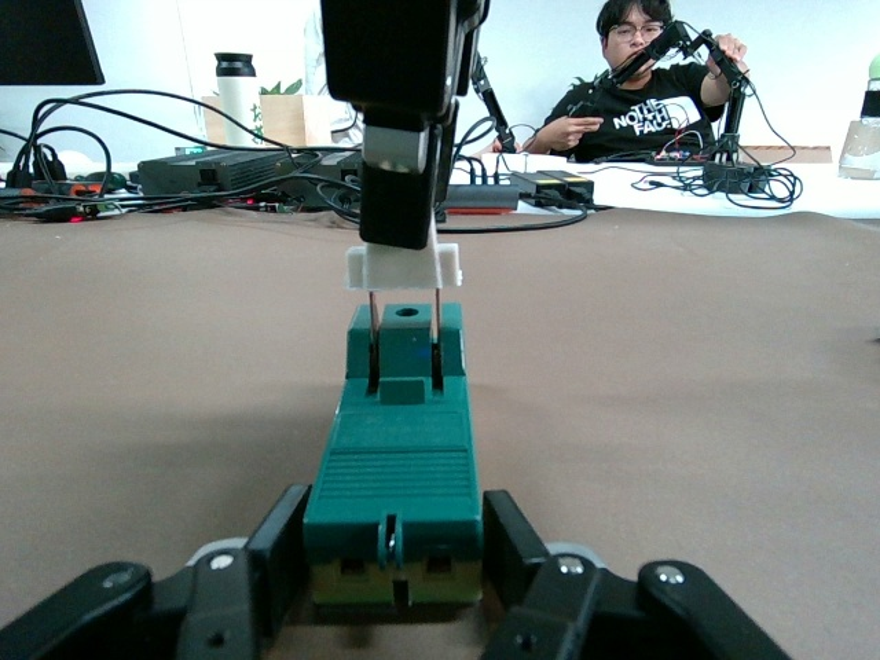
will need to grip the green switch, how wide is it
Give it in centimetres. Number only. 4.2
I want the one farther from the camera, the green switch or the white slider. white slider
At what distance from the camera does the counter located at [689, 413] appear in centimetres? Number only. 22.0
